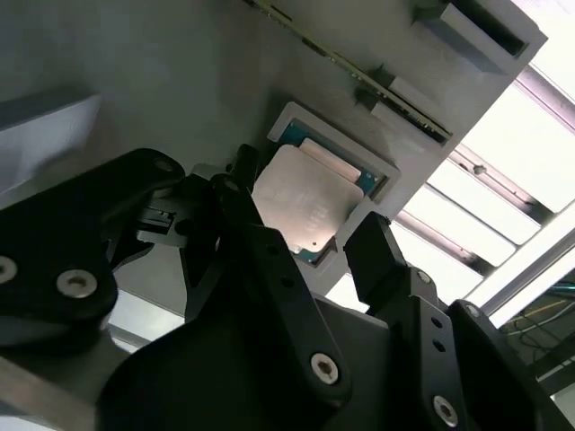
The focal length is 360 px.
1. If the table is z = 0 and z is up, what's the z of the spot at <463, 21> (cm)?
Approx. 2.8 centimetres
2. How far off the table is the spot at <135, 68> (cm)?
Approx. 0.0 centimetres
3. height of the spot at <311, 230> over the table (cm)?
Approx. 1.8 centimetres
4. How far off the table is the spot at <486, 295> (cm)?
Approx. 0.0 centimetres
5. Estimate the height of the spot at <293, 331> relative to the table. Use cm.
Approx. 10.8 centimetres
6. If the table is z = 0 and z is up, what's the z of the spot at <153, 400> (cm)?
Approx. 12.1 centimetres
